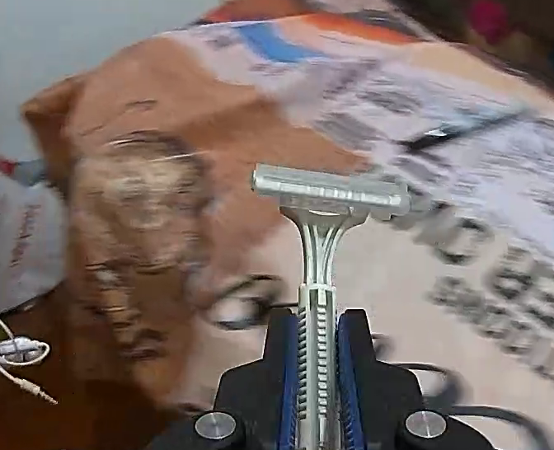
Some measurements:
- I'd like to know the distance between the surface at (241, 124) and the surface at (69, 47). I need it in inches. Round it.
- 35 inches
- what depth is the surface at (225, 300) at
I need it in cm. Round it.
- 37 centimetres
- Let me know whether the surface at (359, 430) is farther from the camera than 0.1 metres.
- no
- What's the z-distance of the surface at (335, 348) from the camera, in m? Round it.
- 0.11 metres
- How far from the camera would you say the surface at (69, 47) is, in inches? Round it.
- 44 inches
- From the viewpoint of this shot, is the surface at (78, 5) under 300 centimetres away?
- yes
